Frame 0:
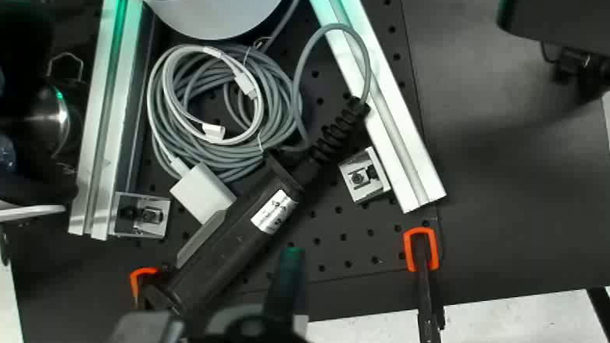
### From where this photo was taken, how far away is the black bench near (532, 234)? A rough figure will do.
The z-distance from the camera to the black bench near (532, 234) is 50 centimetres.

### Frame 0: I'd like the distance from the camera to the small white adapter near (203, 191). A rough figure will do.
The small white adapter near (203, 191) appears at a camera distance of 56 centimetres.

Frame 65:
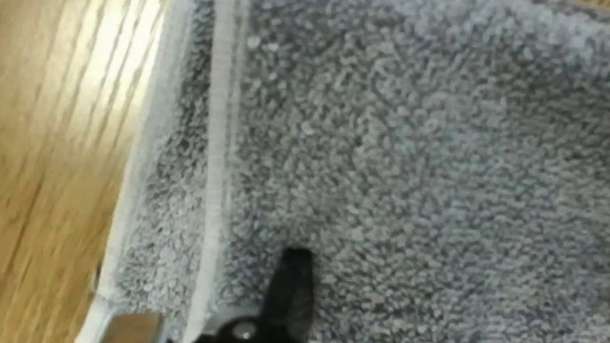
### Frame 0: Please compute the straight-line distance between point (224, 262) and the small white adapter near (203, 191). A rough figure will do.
Between point (224, 262) and the small white adapter near (203, 191), the distance is 7 centimetres.

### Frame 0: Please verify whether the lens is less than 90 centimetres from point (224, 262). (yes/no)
yes

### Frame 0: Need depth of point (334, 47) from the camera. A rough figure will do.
The depth at point (334, 47) is 53 centimetres.

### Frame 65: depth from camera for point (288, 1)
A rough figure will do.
The depth of point (288, 1) is 14 centimetres.

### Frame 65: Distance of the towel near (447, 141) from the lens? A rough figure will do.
In camera coordinates, the towel near (447, 141) has a depth of 14 centimetres.

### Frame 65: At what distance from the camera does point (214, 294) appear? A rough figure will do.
Point (214, 294) appears at a camera distance of 16 centimetres.

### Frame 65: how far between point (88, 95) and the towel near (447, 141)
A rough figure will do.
The distance from point (88, 95) to the towel near (447, 141) is 10 centimetres.

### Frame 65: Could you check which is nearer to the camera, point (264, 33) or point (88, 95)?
Looking at point (264, 33) and point (88, 95), the camera sits closer to point (264, 33).

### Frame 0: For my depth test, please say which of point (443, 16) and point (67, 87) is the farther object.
Of point (443, 16) and point (67, 87), the more distant from the viewpoint is point (67, 87).

